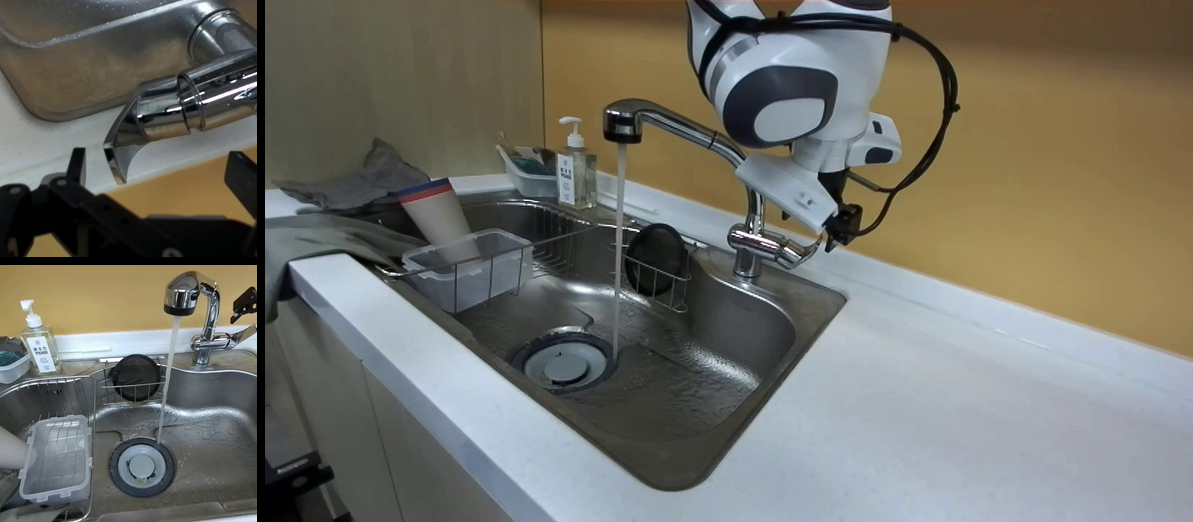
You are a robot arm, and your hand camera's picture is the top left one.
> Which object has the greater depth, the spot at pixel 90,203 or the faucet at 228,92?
The faucet at 228,92.
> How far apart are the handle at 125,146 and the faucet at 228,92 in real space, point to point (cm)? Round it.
About 8 cm.
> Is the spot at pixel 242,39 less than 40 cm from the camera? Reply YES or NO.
YES.
